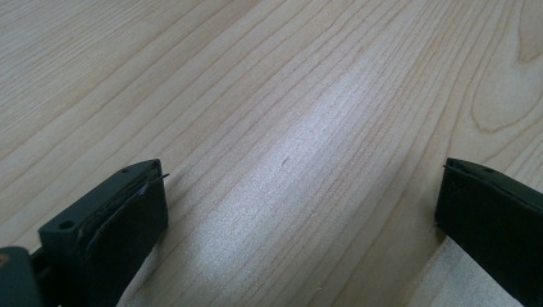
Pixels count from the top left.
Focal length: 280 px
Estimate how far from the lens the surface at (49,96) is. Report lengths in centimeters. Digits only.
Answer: 11.6
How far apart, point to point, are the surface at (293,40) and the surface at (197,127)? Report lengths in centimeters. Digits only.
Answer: 5.9
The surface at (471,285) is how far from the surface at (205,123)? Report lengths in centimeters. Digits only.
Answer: 10.8
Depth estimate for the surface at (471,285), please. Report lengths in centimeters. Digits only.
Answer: 8.9
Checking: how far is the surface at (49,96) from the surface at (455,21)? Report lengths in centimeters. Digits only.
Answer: 18.4
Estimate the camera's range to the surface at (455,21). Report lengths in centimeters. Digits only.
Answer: 12.9
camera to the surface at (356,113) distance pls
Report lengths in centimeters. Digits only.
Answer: 11.2
